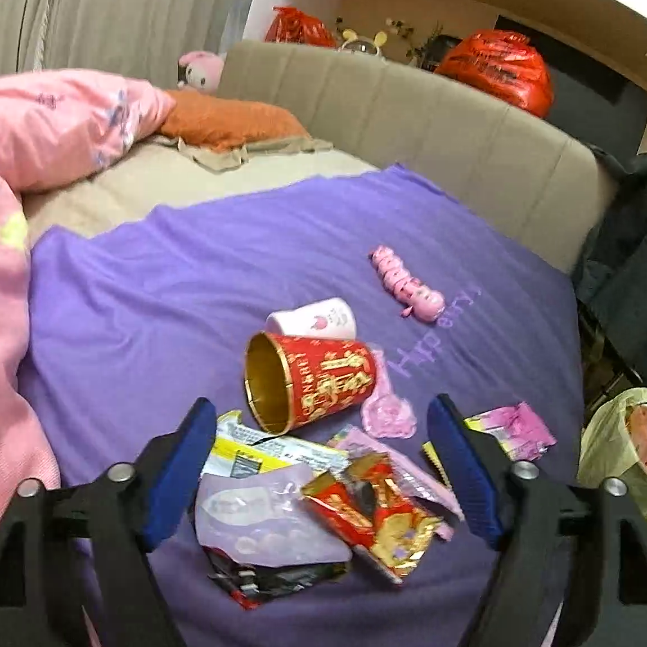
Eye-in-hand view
Any idea how wide the paper cup near (296, 380) is in inches?
Answer: 2.3
Which of the trash bag near (499, 62) and the purple sheet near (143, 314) is at the greater distance from the camera?
Answer: trash bag
From end to end, how long is the paper cup near (296, 380) in inches?
Answer: 3.8
